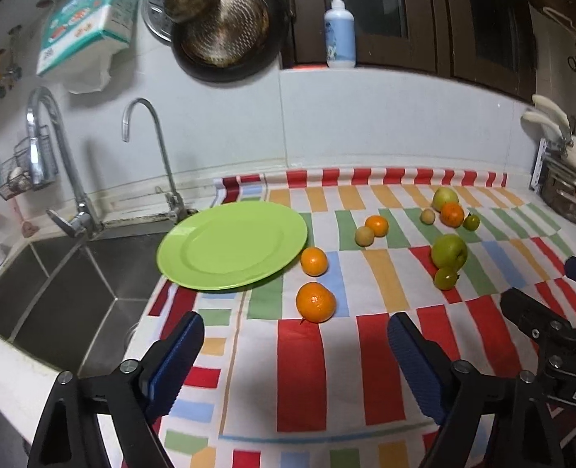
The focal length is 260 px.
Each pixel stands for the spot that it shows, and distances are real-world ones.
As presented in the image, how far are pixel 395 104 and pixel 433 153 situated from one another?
0.148 m

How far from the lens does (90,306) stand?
46.6 centimetres

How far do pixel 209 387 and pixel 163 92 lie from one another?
1.742ft

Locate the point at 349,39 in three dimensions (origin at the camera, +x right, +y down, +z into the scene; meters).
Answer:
(0.116, -0.382, 0.379)

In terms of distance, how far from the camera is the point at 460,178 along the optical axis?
0.491 m

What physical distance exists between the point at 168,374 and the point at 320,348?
17.5cm

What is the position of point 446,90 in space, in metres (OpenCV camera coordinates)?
(0.337, -0.316, 0.406)

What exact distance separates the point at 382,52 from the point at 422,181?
312 mm

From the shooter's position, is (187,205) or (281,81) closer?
(281,81)

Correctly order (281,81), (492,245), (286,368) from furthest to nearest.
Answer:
(281,81) → (492,245) → (286,368)

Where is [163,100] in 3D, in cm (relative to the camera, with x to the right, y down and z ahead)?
(-26.3, -28.3, 44.0)

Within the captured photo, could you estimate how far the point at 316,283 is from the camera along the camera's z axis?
244mm

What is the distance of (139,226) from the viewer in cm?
50.0

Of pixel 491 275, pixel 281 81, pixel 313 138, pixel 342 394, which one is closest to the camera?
pixel 342 394

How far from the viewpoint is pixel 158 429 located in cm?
14.9

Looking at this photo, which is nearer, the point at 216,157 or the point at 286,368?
the point at 286,368

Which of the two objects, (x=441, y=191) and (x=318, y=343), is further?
(x=441, y=191)

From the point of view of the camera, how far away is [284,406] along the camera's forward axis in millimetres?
172

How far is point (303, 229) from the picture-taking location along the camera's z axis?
35.6 cm

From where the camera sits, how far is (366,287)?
27.7cm

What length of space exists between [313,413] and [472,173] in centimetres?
60.1

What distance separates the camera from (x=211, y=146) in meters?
0.502

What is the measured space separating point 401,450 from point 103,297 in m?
0.675
